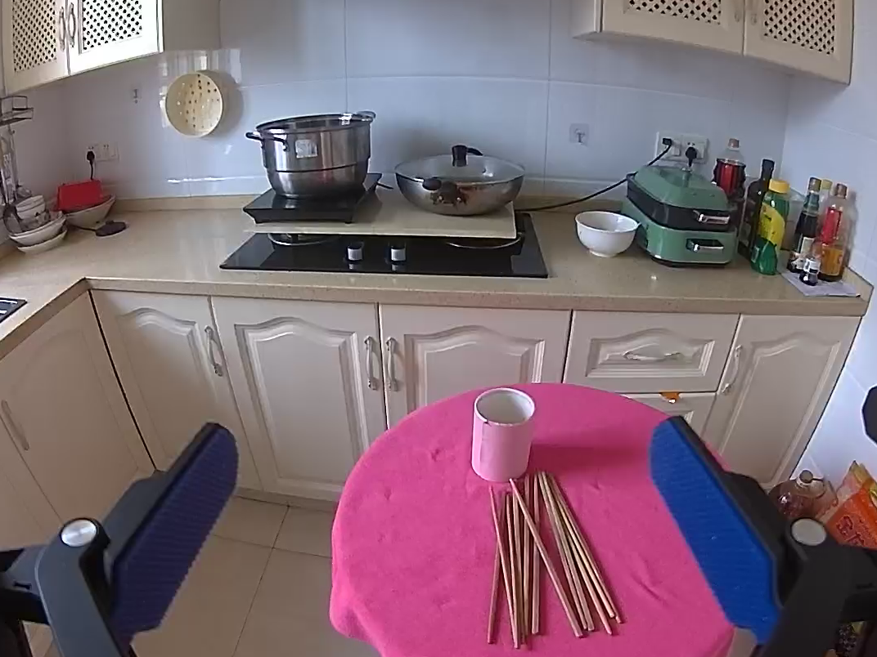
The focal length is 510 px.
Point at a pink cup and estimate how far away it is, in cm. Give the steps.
Position in the image: (502, 413)
Endpoints: (472, 433), (532, 436)
Apparent span = sqrt((532 - 472)^2 + (436 - 433)^2) = 60 px
Actual span ≈ 7.9 cm
Depth = focal length * actual span / apparent span = 510 * 7.9 / 60 = 67.2 cm
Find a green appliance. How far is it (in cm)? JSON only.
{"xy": [684, 217], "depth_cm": 106.1}
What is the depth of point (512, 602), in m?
0.480
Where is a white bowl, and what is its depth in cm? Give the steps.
Position in the image: (607, 232)
Endpoints: (577, 234), (635, 234)
Apparent span = 635 - 577 = 58 px
Actual span ≈ 13.9 cm
Depth = focal length * actual span / apparent span = 510 * 13.9 / 58 = 122.2 cm
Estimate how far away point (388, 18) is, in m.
1.317
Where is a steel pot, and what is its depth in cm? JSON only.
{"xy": [312, 154], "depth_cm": 112.2}
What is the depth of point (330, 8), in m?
1.310
